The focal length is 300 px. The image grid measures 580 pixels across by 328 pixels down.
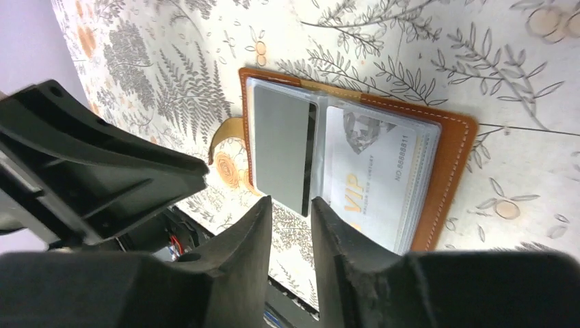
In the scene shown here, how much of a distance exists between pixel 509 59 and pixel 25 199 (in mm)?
258

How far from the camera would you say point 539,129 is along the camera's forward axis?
114 millimetres

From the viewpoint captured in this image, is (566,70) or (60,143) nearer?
(566,70)

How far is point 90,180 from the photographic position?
0.628 ft

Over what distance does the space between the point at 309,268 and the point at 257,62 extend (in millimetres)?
177

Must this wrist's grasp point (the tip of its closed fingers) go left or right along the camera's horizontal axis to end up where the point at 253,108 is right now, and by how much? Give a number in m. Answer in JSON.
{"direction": "left", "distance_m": 0.028}

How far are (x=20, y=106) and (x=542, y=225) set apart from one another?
0.273 m

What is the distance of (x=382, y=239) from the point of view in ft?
0.561

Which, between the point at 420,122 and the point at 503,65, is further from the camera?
the point at 420,122

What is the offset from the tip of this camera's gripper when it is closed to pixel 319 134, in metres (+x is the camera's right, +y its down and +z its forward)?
(0.016, -0.038, 0.027)

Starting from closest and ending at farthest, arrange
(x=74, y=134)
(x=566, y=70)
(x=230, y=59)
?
(x=566, y=70)
(x=74, y=134)
(x=230, y=59)

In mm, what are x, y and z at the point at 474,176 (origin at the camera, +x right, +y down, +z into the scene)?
(85, 4, 137)

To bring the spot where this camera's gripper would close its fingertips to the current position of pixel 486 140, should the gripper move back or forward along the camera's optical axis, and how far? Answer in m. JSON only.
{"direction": "back", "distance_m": 0.021}

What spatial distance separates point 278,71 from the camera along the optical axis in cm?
19.7

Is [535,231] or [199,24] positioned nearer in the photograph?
[535,231]

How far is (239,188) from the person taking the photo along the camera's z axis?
0.293 m

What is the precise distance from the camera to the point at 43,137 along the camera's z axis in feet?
0.550

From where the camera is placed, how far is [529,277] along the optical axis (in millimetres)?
31

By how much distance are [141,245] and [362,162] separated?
0.408 meters

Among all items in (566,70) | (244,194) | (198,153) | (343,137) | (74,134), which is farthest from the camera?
(198,153)

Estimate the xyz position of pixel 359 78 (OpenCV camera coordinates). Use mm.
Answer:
(36, -48, 159)

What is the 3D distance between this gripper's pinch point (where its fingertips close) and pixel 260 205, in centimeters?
2.5

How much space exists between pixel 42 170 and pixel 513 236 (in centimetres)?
25.5

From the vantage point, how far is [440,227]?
15.5 cm

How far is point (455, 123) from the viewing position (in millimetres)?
132

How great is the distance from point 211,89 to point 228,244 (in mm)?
205

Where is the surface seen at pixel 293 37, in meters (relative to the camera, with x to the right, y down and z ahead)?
(0.000, -0.078, 0.178)
